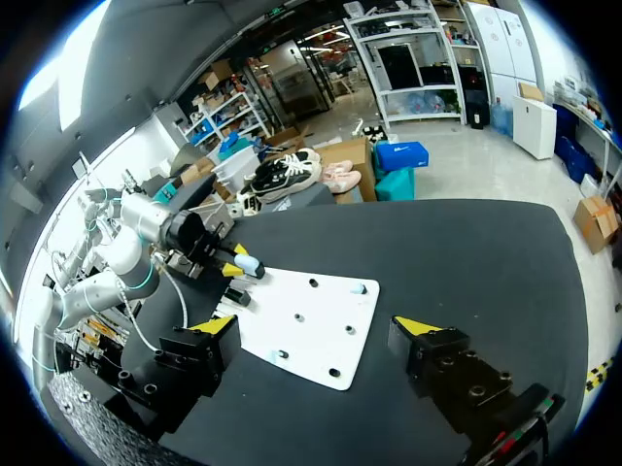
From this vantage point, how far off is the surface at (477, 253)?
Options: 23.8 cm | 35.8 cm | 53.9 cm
23.8 cm
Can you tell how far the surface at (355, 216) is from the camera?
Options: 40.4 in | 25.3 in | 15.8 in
15.8 in
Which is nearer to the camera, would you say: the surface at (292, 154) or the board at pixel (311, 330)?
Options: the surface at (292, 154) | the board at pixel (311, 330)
the board at pixel (311, 330)
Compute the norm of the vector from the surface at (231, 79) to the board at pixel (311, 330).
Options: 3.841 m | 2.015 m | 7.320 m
3.841 m
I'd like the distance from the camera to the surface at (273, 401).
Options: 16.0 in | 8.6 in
8.6 in
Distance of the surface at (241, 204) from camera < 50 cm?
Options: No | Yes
No
